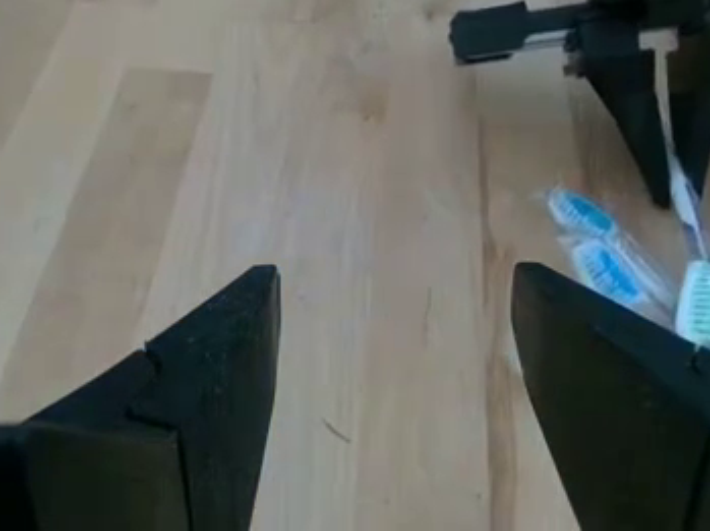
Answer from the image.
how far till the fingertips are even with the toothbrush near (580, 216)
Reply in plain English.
For the fingertips to be even with the toothbrush near (580, 216), the arm must advance 17.3 centimeters.
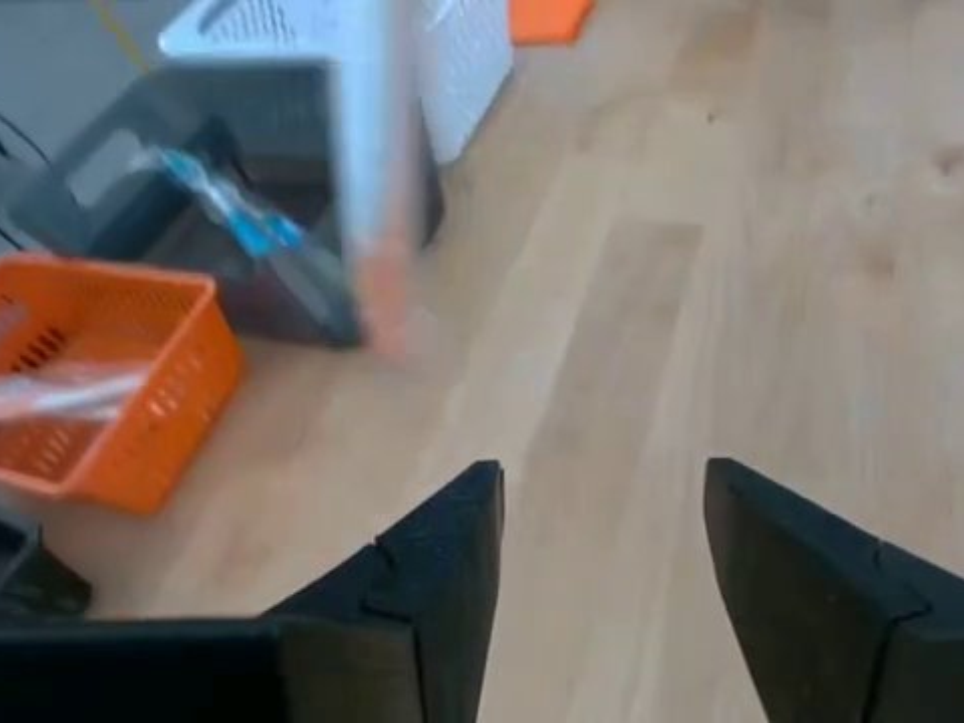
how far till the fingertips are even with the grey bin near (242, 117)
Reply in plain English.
For the fingertips to be even with the grey bin near (242, 117), the arm must advance 34.8 centimeters.
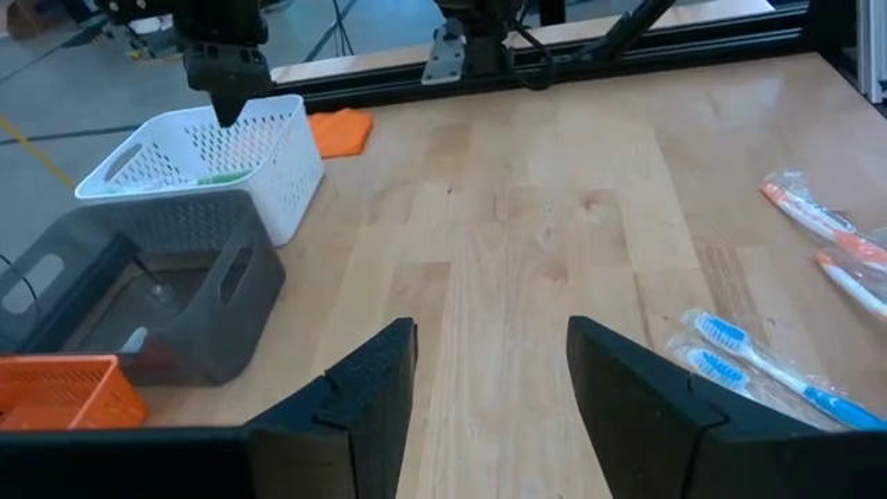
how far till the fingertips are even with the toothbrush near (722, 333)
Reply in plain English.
For the fingertips to be even with the toothbrush near (722, 333), the arm must advance 15.1 centimeters.
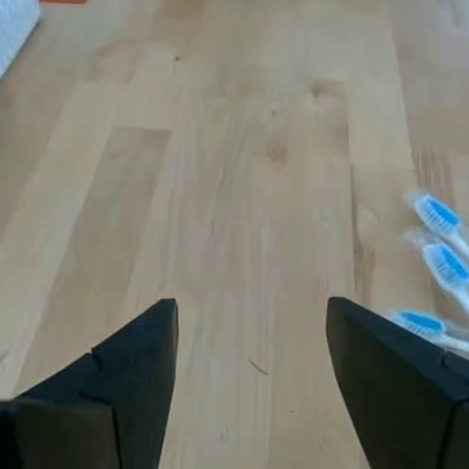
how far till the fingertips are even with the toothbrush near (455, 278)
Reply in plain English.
For the fingertips to be even with the toothbrush near (455, 278), the arm must advance 12.0 centimeters.
